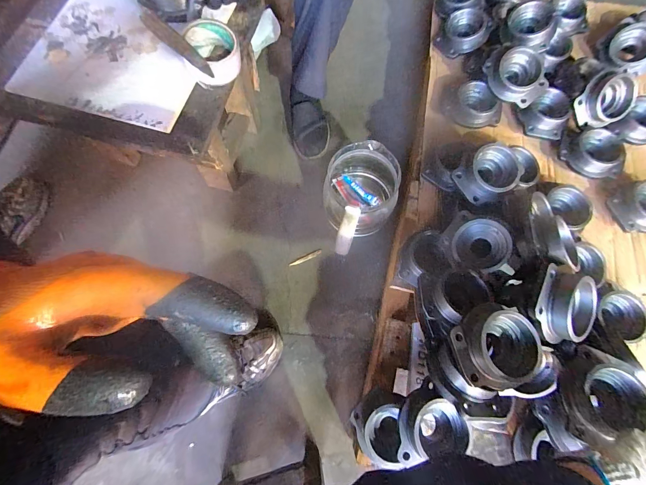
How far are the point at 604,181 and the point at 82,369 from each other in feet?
2.877

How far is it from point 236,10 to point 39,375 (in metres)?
0.699

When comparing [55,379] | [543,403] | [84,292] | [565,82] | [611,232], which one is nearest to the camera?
[55,379]

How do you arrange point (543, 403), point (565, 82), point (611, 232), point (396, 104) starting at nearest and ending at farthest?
point (543, 403) → point (611, 232) → point (565, 82) → point (396, 104)

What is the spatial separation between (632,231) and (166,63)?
91.9 centimetres

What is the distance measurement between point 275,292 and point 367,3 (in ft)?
3.111

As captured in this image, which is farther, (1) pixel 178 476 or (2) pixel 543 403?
(1) pixel 178 476

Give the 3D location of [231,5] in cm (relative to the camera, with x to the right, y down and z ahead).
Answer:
(-17.5, -45.5, 60.6)

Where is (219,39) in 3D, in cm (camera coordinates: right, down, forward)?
(-18.2, -35.7, 55.5)

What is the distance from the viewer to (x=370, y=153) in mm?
650

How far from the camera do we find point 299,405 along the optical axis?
656 millimetres

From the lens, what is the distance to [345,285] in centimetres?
72.8

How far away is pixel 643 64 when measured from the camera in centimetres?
70.0

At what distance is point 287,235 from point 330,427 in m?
0.419

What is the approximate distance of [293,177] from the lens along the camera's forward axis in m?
0.812

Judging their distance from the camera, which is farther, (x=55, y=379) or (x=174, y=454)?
(x=174, y=454)

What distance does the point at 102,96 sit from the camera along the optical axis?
0.535 m

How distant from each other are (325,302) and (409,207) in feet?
0.914

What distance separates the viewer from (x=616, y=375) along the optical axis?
0.413 m

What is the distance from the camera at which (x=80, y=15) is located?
59.2cm

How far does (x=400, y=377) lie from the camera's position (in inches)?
26.71

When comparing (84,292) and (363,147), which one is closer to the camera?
(84,292)

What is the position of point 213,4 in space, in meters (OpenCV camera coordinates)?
(-0.194, -0.420, 0.559)
